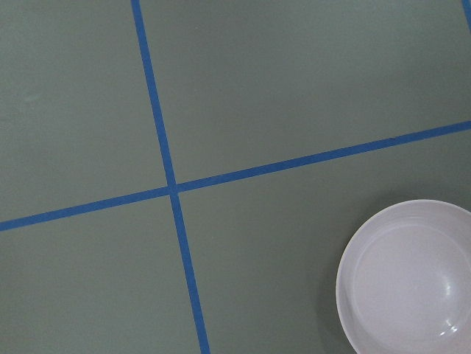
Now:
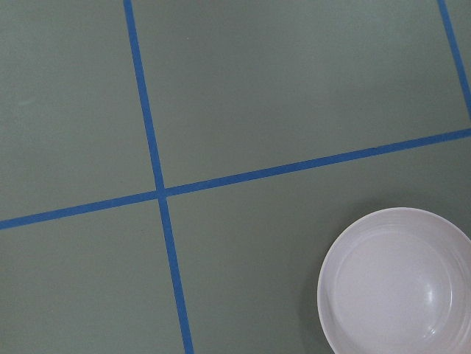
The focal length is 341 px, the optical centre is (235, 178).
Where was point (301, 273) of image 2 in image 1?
[318, 269]
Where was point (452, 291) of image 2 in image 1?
out of view
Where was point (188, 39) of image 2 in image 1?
[196, 29]
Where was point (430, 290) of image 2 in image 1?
[451, 285]
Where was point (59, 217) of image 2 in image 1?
[69, 215]
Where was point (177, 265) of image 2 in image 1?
[191, 262]
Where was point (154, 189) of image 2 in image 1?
[165, 185]
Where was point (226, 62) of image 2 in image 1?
[236, 52]
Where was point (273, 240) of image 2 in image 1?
[289, 235]
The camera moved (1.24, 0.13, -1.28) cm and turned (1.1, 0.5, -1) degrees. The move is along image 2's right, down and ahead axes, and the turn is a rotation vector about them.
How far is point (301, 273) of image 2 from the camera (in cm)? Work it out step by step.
Same point in image 1: (318, 269)
Lens distortion: small
With the camera's turn undone = (318, 269) rotated by (-1.1, -0.5, 1) degrees = (314, 277)
Parallax in x = 314 - 301 = 13 px
Pixels from centre = 314 - 235 = 79 px
Depth = (focal length * move right - pixels from centre * move ahead) / parallax = (341 * 1.24 - 79 * (-1.28)) / 13 = (422.84 - (-101.12)) / 13 = 523.96 / 13 = 40.3 cm
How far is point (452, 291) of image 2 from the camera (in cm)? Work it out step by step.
Same point in image 1: out of view, so can't triangulate
Estimated depth ≈ 40.5 cm
